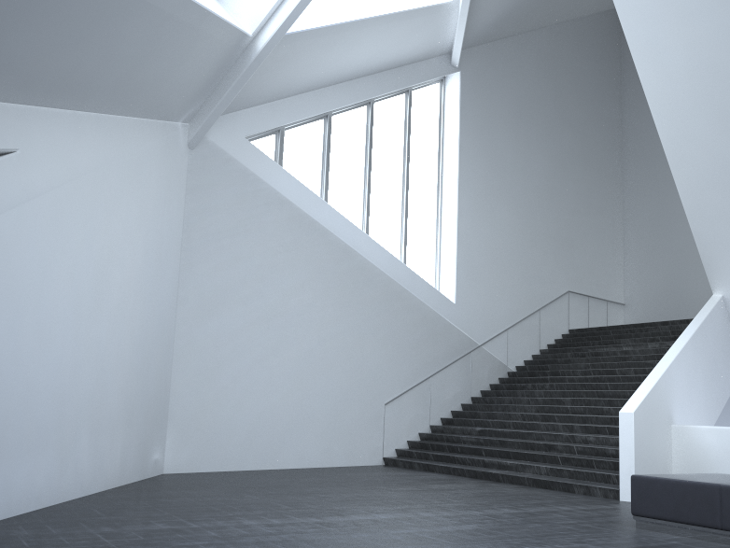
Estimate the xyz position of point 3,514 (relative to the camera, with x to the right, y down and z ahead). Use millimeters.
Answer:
(-3535, 2357, 8286)

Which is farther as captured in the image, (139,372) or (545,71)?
(545,71)

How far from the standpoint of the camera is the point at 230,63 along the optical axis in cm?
1361

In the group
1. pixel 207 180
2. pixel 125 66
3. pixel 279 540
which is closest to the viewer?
pixel 279 540

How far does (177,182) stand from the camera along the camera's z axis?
14.1 meters

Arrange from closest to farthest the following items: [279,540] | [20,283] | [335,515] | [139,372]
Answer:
[279,540]
[20,283]
[335,515]
[139,372]

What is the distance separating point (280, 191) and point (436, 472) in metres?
6.18

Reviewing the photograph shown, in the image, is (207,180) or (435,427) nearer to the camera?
(207,180)

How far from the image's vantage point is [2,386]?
26.8 feet

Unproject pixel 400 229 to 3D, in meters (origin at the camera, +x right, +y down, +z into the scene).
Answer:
(0.85, -1.05, 19.38)

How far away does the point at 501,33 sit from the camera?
2160cm

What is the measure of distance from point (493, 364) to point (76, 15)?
1462 cm

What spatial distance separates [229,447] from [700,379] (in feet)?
28.2

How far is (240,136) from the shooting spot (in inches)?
611

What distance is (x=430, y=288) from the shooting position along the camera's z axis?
19.1 m

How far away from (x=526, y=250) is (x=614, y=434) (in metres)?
8.45

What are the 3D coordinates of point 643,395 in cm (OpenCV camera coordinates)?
(420, 183, 1230)

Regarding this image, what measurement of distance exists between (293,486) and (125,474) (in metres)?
2.39

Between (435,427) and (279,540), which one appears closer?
(279,540)

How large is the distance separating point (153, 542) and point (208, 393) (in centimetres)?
746

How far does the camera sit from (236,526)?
8267 millimetres

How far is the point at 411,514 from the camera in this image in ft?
31.2

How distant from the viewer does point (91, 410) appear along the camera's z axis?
1050 centimetres
